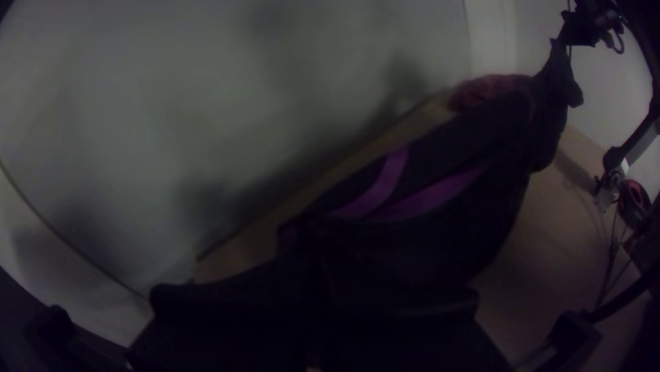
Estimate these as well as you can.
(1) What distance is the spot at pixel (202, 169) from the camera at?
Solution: 59.7 cm.
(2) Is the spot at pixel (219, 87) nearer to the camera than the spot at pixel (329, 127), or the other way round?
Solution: The spot at pixel (219, 87).
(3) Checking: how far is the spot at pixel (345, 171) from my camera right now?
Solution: 63.6 cm.
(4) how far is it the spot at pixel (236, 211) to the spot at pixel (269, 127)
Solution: 28.3 cm.
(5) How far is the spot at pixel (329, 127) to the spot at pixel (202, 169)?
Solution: 40.2 cm.
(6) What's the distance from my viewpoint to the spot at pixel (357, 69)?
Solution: 66.0 cm.
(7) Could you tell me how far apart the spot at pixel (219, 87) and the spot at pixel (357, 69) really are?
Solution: 41.3 cm.
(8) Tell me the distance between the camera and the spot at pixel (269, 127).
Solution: 63.4 cm.
